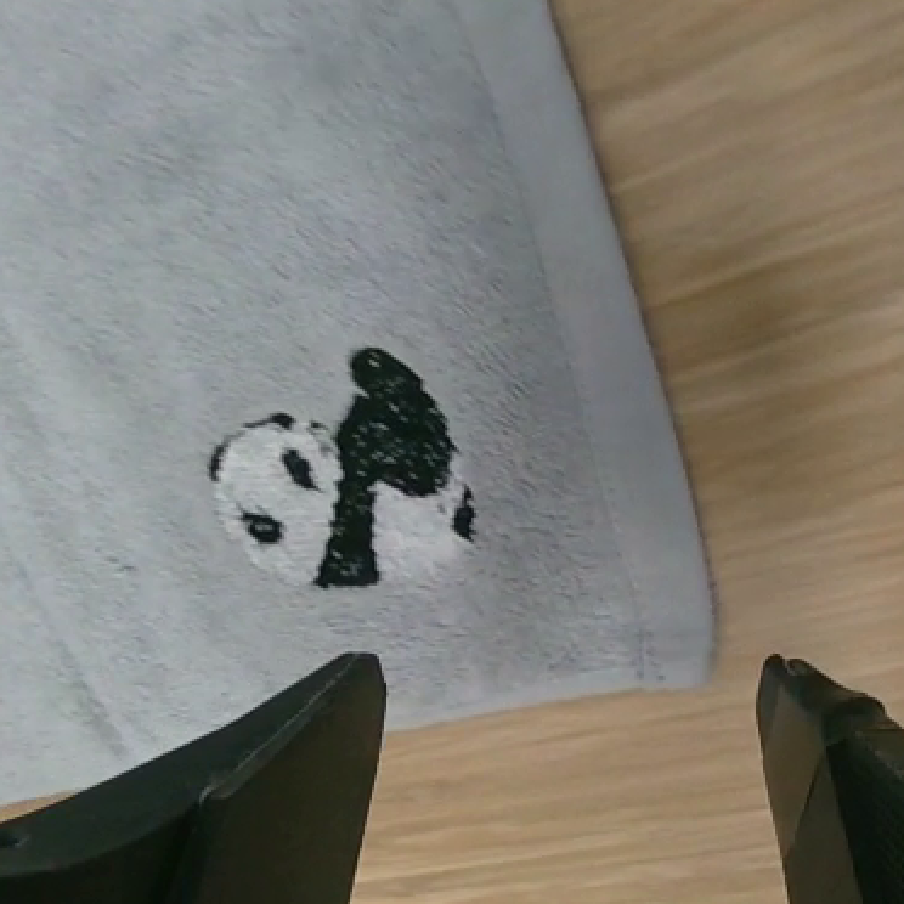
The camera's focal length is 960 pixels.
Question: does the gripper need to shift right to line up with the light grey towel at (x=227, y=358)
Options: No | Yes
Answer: No

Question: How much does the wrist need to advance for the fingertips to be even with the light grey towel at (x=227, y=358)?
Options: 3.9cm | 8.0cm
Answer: 8.0cm

